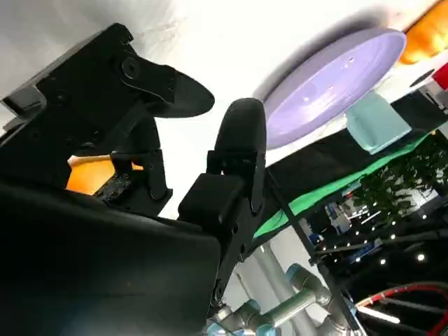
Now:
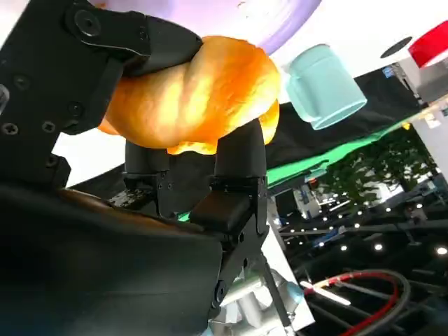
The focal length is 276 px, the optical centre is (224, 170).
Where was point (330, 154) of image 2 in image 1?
[368, 169]
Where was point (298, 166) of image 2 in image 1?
[340, 183]
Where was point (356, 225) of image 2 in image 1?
[392, 236]
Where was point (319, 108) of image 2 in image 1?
[375, 139]
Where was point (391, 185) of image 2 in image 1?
[424, 190]
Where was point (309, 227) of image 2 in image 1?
[342, 242]
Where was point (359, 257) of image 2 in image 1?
[401, 270]
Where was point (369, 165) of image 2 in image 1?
[397, 173]
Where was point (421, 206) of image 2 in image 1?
out of view
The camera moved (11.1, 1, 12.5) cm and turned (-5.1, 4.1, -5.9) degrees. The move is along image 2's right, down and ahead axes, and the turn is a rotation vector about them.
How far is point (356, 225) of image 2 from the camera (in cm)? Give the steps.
Match in image 1: (392, 236)
Lens distortion: small
Without the rotation = (392, 236) rotated by (5.1, -4.1, 5.9) degrees = (357, 223)
Parallax in y = 223 − 225 = -2 px, too small to triangulate
Depth by eye ≈ 508.1 cm
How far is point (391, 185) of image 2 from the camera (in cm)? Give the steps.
Match in image 1: (424, 190)
Lens distortion: small
Without the rotation = (424, 190) rotated by (5.1, -4.1, 5.9) degrees = (393, 183)
Parallax in x = 393 − 391 = 2 px, too small to triangulate
Depth by eye ≈ 400.1 cm
